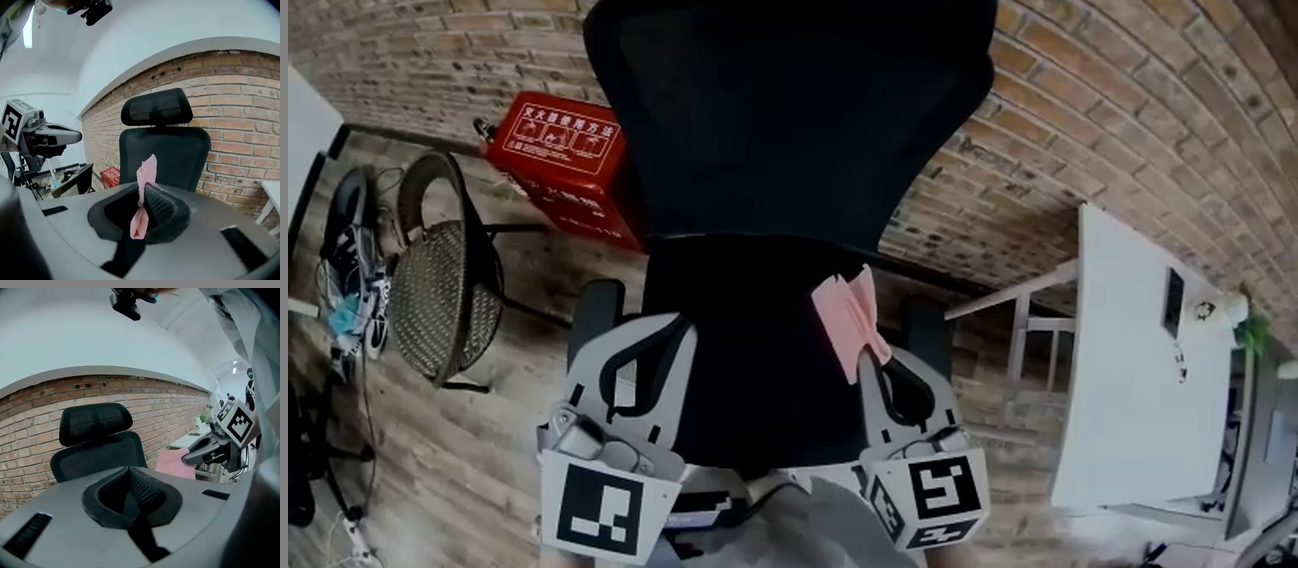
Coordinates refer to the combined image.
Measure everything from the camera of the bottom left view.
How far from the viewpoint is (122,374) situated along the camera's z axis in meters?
0.595

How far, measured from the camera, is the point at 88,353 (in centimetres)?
36.1

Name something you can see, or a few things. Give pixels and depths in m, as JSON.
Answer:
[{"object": "cloth", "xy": [174, 463], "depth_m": 0.224}]

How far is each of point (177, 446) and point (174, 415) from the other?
405 mm

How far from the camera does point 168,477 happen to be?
7.5 centimetres

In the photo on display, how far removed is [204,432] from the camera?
0.985m

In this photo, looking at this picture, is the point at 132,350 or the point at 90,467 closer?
the point at 90,467

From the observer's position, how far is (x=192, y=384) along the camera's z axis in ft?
4.218

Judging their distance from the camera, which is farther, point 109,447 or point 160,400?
point 160,400

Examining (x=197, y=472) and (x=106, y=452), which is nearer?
(x=106, y=452)

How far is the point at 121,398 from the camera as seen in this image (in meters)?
0.631

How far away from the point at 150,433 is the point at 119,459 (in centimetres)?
39.5

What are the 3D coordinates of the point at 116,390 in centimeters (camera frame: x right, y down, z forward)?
(-18.7, -30.0, 61.3)

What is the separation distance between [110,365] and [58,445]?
2.065 feet

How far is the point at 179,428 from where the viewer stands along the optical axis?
1.031m

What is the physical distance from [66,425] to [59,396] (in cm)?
34.2

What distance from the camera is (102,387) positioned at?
55.2 cm

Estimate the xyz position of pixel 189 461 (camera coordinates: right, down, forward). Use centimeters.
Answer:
(13.3, 8.8, 19.8)
